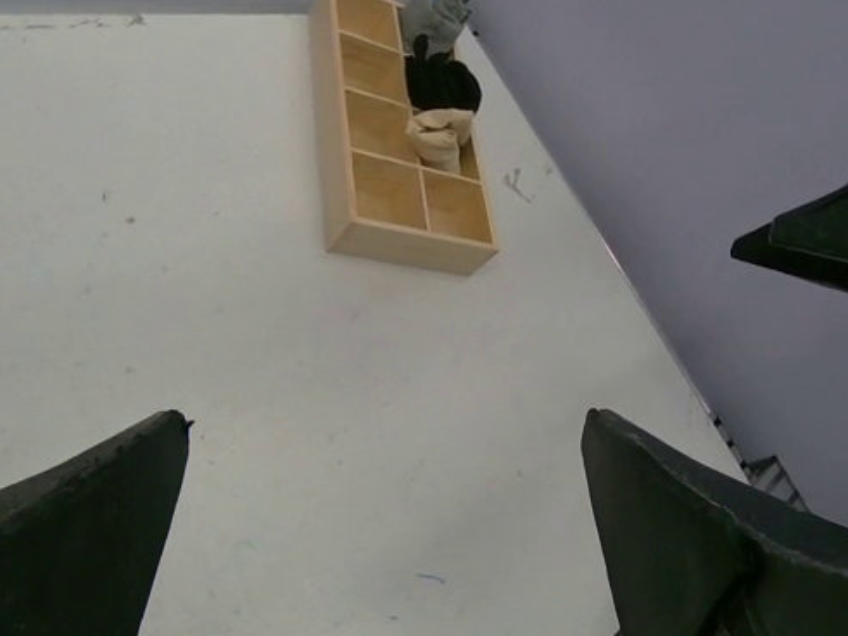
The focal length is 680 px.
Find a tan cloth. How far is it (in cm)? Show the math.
Location: (437, 132)
Opposite edges: (430, 165), (443, 110)
Apparent size = sqrt((443 - 430)^2 + (165 - 110)^2) = 57 px
Physical size: about 5.5 cm
Distance from the camera = focal length * physical size / apparent size = 680 * 5.5 / 57 = 65.6 cm
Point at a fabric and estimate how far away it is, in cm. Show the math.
Location: (437, 18)
Opposite edges: (399, 20), (466, 25)
Apparent size = sqrt((466 - 399)^2 + (25 - 20)^2) = 67 px
Physical size: about 7.4 cm
Distance from the camera = focal length * physical size / apparent size = 680 * 7.4 / 67 = 75.1 cm
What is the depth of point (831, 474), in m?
0.779
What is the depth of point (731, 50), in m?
0.720
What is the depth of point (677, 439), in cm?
75.4
